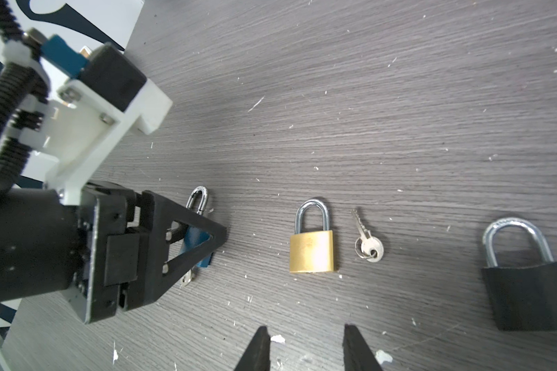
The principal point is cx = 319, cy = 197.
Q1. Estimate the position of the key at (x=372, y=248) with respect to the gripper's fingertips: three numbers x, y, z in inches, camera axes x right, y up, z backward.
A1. (1.7, 0.9, -2.4)

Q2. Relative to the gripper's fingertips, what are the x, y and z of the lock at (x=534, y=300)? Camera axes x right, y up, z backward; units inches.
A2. (4.1, 0.4, -0.5)

